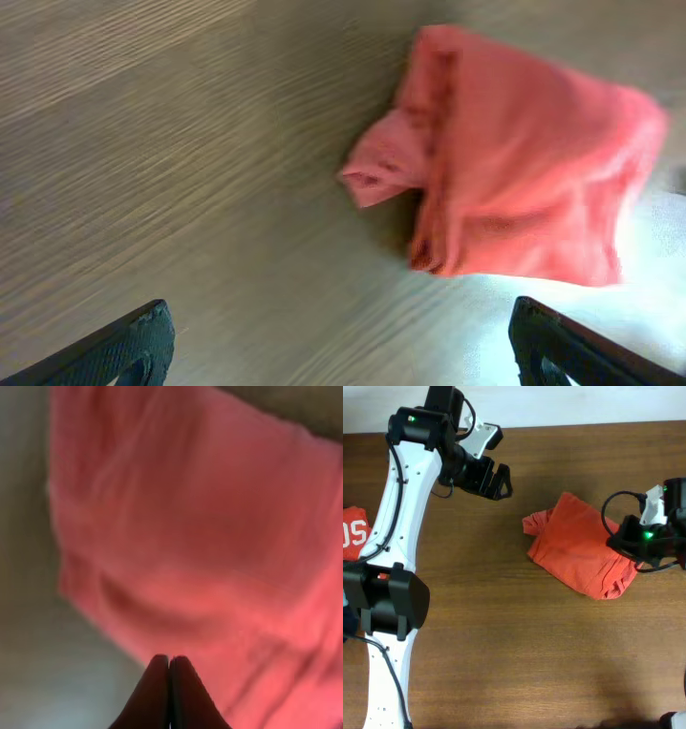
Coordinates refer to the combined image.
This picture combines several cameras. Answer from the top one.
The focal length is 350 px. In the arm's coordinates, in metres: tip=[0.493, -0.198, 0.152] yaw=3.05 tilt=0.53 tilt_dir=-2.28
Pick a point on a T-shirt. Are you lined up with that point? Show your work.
T-shirt: pixel (527, 161)
Spot straight below the gripper: (270, 233)
Offset right in the picture ~ 0.184 m
Offset up in the picture ~ 0.055 m
Picture right, in the arm's axes = (cos(yaw), sin(yaw)) = (cos(3.05), sin(3.05)) = (-0.996, 0.091)
Picture up, in the arm's axes = (-sin(yaw), cos(yaw)) = (-0.091, -0.996)
Move = offset right * picture right + offset up * picture up = 0.184 * (-0.996, 0.091) + 0.055 * (-0.091, -0.996) = (-0.188, -0.038) m
New position = tip + move = (0.493, -0.198) + (-0.188, -0.038) = (0.305, -0.236) m
Length of the move = sqrt((-0.188)**2 + (-0.038)**2) = 0.192 m
Lined up (within 0.02 m)? 0.192 >= 0.02, so no
